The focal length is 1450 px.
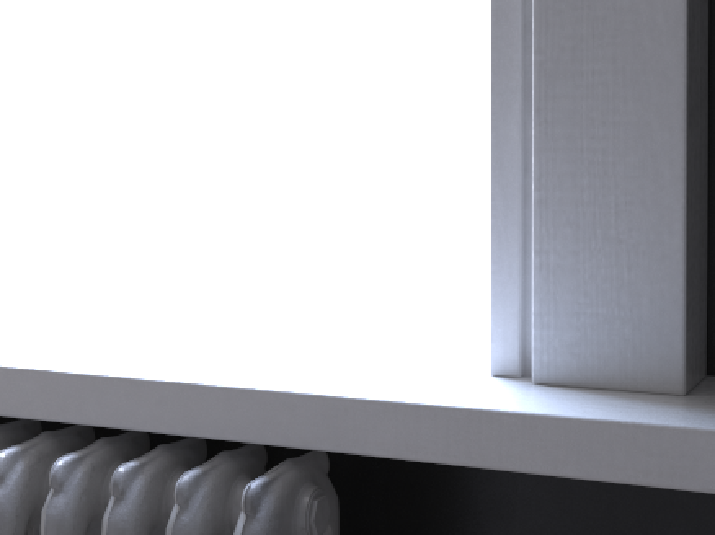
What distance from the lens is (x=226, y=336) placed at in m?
2.09

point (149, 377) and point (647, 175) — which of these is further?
point (149, 377)

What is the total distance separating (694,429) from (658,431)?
36mm

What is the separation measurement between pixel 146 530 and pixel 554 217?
0.61 meters

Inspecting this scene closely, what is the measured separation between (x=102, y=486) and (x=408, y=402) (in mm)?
423

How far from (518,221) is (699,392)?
11.3 inches

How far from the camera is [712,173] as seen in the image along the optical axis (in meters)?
1.77

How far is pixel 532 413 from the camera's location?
5.18 feet

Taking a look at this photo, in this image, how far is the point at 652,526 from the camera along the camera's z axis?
72.5 inches

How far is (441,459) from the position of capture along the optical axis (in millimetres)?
1623

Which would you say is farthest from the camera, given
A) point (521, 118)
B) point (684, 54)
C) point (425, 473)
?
point (425, 473)

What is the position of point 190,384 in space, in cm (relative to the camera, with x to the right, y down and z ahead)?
(-20, 14, 174)

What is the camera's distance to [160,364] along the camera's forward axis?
186cm

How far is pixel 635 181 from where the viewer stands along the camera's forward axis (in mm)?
1663

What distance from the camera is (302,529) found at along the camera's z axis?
1699 millimetres

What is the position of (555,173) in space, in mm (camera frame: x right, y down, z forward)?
(231, -110, 1700)

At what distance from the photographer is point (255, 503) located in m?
1.64

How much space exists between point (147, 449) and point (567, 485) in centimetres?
55

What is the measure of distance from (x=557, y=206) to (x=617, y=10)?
9.3 inches

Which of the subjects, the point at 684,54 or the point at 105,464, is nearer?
the point at 684,54

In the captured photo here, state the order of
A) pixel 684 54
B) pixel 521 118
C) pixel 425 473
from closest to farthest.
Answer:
pixel 684 54
pixel 521 118
pixel 425 473

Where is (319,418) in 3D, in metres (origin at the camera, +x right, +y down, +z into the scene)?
(-0.04, 0.17, 1.68)

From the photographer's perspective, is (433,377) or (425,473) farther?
(425,473)
